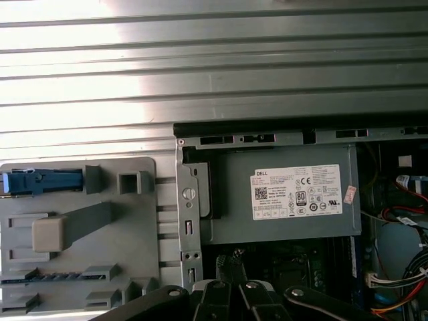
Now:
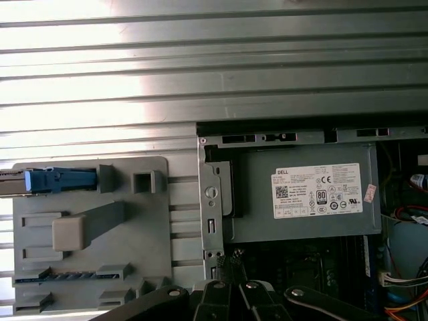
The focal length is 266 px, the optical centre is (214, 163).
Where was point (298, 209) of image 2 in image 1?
[277, 211]
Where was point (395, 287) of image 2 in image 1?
[382, 288]
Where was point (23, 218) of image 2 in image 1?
[10, 219]
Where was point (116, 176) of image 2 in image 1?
[103, 176]
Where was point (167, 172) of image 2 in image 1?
[154, 173]
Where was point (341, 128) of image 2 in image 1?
[320, 129]
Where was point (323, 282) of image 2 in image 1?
[310, 283]
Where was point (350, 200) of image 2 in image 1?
[329, 202]
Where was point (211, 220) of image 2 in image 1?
[189, 221]
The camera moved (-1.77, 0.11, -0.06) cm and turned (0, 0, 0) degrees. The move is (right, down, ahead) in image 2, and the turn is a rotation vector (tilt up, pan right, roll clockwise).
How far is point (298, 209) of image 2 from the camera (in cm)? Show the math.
Match in image 1: (277, 211)
Lens distortion: small
Corrected for the turn = (277, 211) rotated by (0, 0, 0) degrees = (277, 211)
Parallax in x = 277 - 298 = -21 px
Pixels from centre = 277 - 214 = 63 px
Depth = (focal length · move right - pixels from centre · move ahead) / parallax = (266 · (-1.77) - 63 · (-0.06)) / (-21) = (-470.82 - (-3.78)) / (-21) = -467.04 / (-21) = 22.2 cm
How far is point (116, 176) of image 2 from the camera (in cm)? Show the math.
Match in image 1: (103, 176)
Lens distortion: small
Corrected for the turn = (103, 176) rotated by (0, 0, 0) degrees = (103, 176)
Parallax in x = 103 - 116 = -13 px
Pixels from centre = 103 - 214 = -111 px
Depth = (focal length · move right - pixels from centre · move ahead) / parallax = (266 · (-1.77) - (-111) · (-0.06)) / (-13) = (-470.82 - 6.66) / (-13) = -477.48 / (-13) = 36.7 cm
